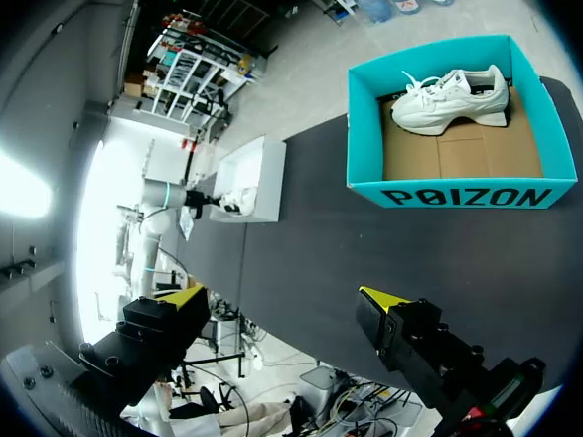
[request] Distance from the teal shoebox at (460, 193) to pixel (296, 152) in m? Reply in plain English.
[reply] They're about 0.544 m apart.
[request] Guess how far the teal shoebox at (460, 193) is from the lens. In m, please. Reply in plain English.
[reply] Approximately 0.241 m.
[request] Seen from the camera, which is farther off, pixel (350, 159) or pixel (335, 271)? Reply in plain English.
[reply] I think pixel (335, 271).
[request] Is pixel (296, 152) more than 2 m from where the picture was taken? Yes or no?
[reply] no
[request] How far does pixel (335, 271) sit from pixel (350, 159) in m? Reply in plain English.
[reply] They're about 0.287 m apart.
[request] farther from camera: pixel (201, 237) than pixel (273, 57)? Yes or no?
[reply] no
[request] I need the actual distance from pixel (240, 381) to pixel (304, 84), not the on-screen one. In m, please. Reply in plain English.
[reply] It's about 3.563 m.
